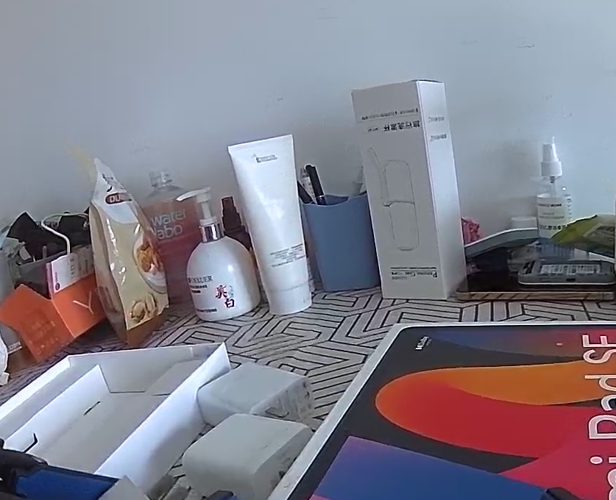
I'd like the distance from the camera to pixel (447, 208).
(A) 524 mm (B) 1078 mm
Answer:
(A) 524 mm
Which is nearer to us in this shot, pixel (344, 206) or pixel (413, 336)?
(A) pixel (413, 336) (B) pixel (344, 206)
Answer:
(A) pixel (413, 336)
What's the camera depth reading for pixel (59, 443)?
(A) 174 mm (B) 783 mm (C) 369 mm (D) 82 mm
Answer:
(C) 369 mm
Tell which is farther away: pixel (65, 69) or pixel (580, 150).
(A) pixel (65, 69) (B) pixel (580, 150)
Answer:
(A) pixel (65, 69)
What's the range from the camera to pixel (118, 156)?
(A) 1462 mm (B) 378 mm (C) 744 mm
Answer:
(C) 744 mm
